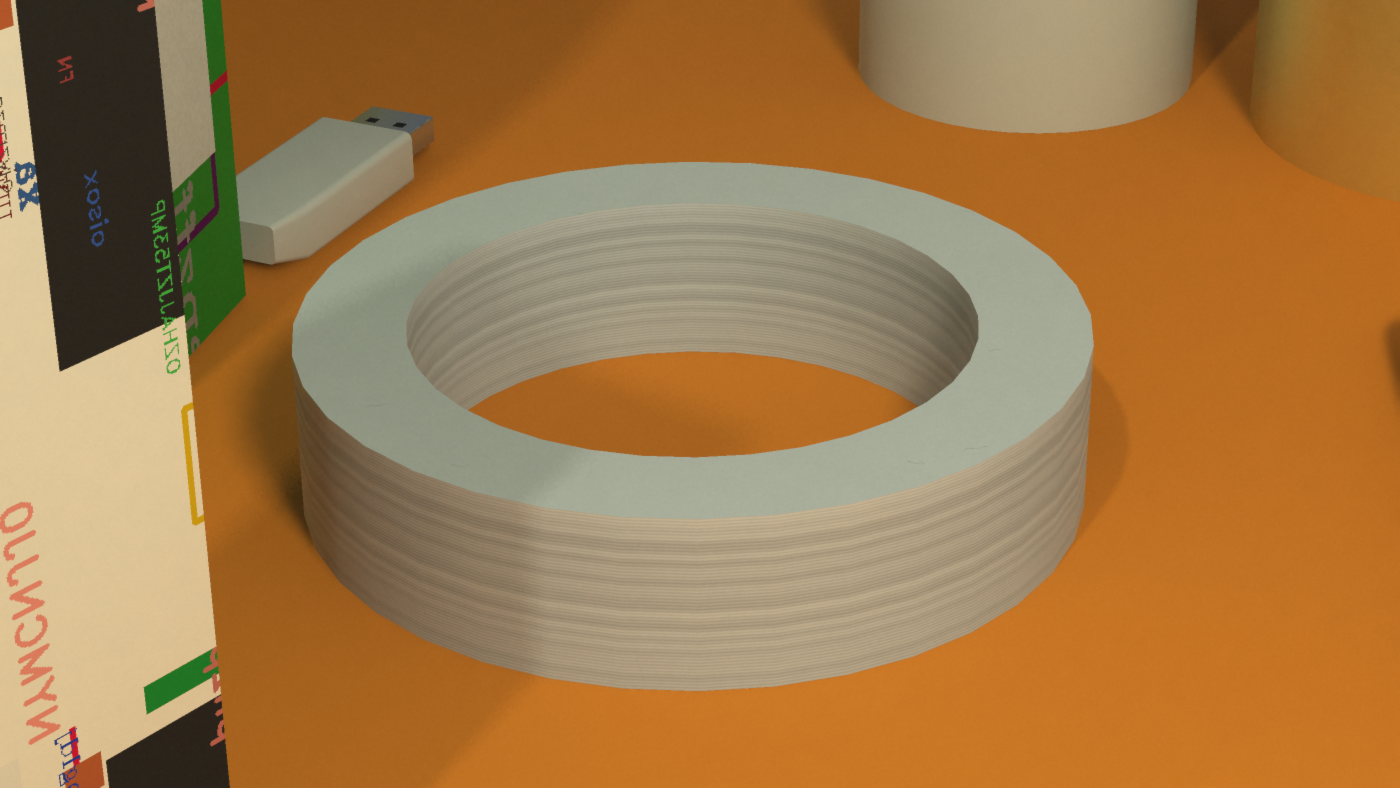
For this image, determine the depth of the surface at x=1329, y=361.
[1] 29.8 in
[2] 51.6 in
[3] 89.2 in
[4] 17.2 in
Answer: [4] 17.2 in
How far into the scene is the USB stick at x=326, y=181, counting from the camera?
[1] 18.7 in
[2] 2.6 in
[3] 5.0 in
[4] 9.7 in
Answer: [1] 18.7 in
The USB stick at x=326, y=181 to the surface at x=1329, y=361, how far?
[1] 6.3 in
[2] 3.7 in
Answer: [1] 6.3 in
camera to the surface at x=698, y=483 distance pls
[1] 21.9 in
[2] 14.1 in
[3] 34.1 in
Answer: [2] 14.1 in
Camera distance of the surface at x=228, y=636?
[1] 14.7 in
[2] 7.0 in
Answer: [1] 14.7 in
Of the surface at x=906, y=405 and the surface at x=46, y=5, which sits deeper in the scene?
[1] the surface at x=46, y=5
[2] the surface at x=906, y=405
Answer: [2] the surface at x=906, y=405
Compared with the surface at x=483, y=248, is the surface at x=82, y=326 farther from the camera?
[1] No
[2] Yes
Answer: [1] No
Calculate the distance from the surface at x=82, y=326 to the surface at x=698, y=483.
[1] 4.2 in
[2] 17.5 in
[3] 35.7 in
[4] 8.6 in
Answer: [1] 4.2 in
